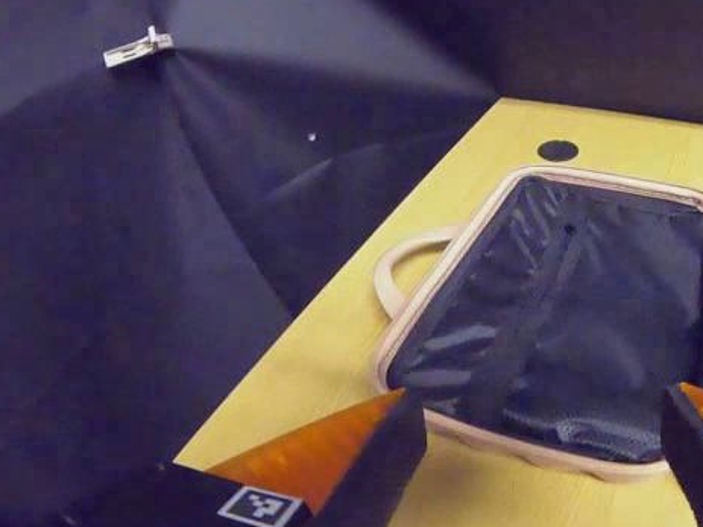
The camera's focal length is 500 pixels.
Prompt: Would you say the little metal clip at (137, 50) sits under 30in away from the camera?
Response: yes

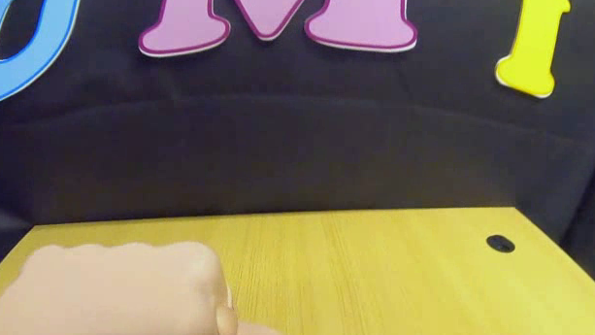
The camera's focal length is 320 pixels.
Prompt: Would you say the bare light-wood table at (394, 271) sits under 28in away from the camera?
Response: yes

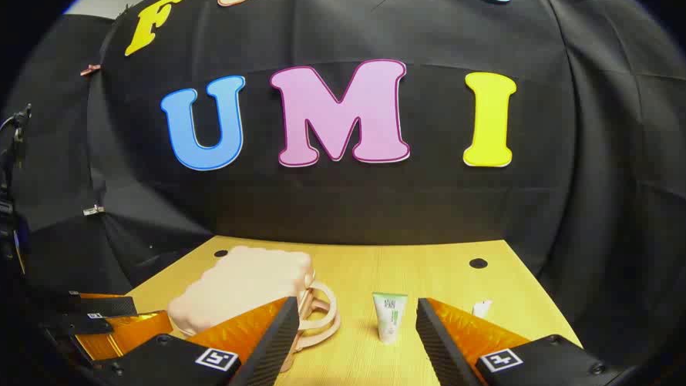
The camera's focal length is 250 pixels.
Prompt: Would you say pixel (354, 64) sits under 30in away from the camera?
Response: yes

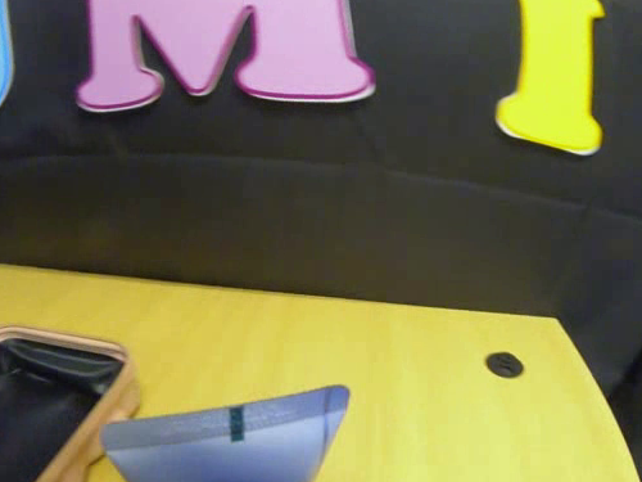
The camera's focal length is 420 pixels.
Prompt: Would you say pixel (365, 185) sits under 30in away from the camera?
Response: yes

